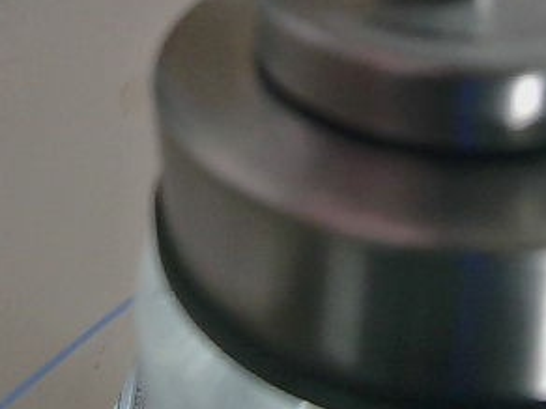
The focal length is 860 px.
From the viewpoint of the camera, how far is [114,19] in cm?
36.7

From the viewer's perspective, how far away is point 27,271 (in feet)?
1.390

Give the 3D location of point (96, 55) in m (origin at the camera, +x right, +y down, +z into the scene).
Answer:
(-0.075, -0.064, 0.368)

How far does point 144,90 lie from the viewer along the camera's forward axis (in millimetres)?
438

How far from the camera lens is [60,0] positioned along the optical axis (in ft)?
1.046

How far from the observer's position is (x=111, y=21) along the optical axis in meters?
0.364

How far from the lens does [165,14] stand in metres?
0.410

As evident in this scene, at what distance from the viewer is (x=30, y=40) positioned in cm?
31.5

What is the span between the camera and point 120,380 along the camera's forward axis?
2.321 ft

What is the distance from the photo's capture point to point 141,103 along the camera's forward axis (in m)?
0.443
